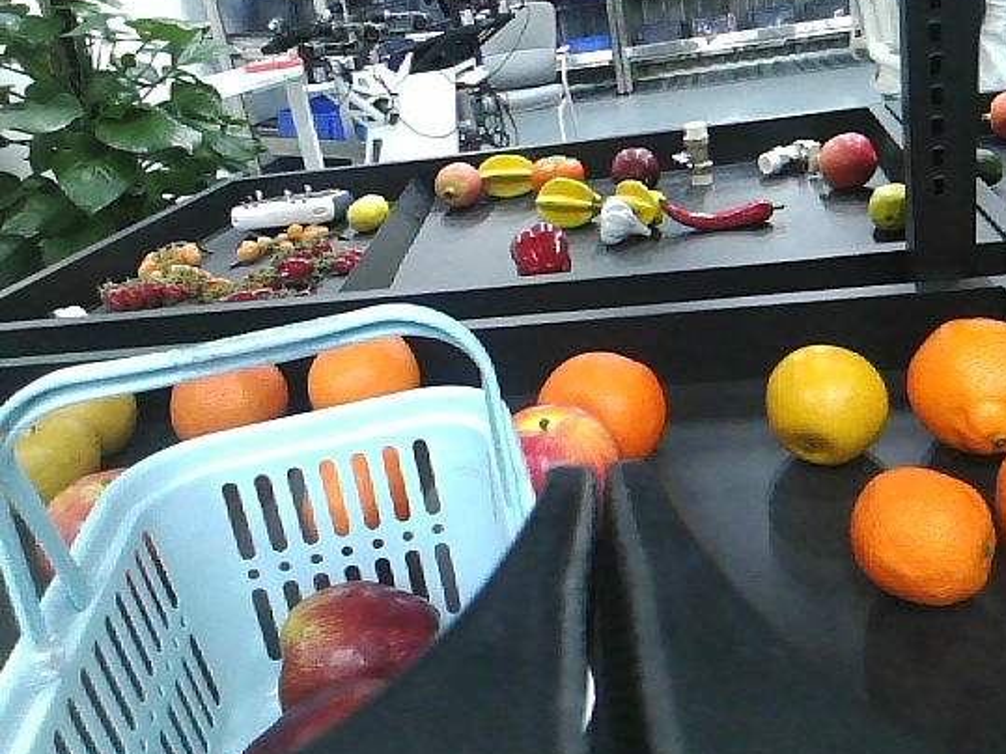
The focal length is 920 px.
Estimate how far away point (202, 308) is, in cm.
99.2
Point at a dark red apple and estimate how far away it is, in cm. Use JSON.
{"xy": [363, 628], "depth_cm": 45.1}
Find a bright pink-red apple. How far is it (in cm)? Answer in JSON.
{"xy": [557, 433], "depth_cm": 59.1}
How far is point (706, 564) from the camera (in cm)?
9.0
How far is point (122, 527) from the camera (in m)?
0.436
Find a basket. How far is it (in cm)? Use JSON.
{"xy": [142, 665], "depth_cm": 41.5}
